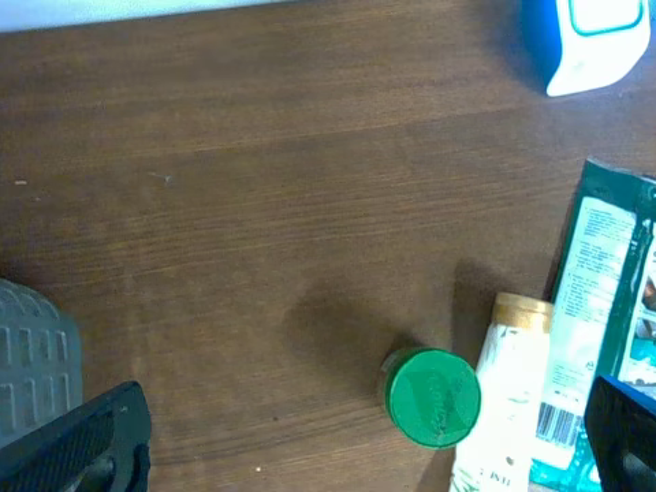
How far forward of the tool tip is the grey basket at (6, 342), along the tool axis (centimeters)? 13.6 centimetres
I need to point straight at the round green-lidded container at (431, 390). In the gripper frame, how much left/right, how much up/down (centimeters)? 4.3 centimetres to the right, 15.3 centimetres down
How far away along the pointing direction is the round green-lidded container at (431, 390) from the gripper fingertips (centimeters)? 16.3 centimetres
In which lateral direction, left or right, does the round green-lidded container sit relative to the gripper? Right
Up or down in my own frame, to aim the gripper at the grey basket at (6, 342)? Down
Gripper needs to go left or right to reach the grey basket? Left
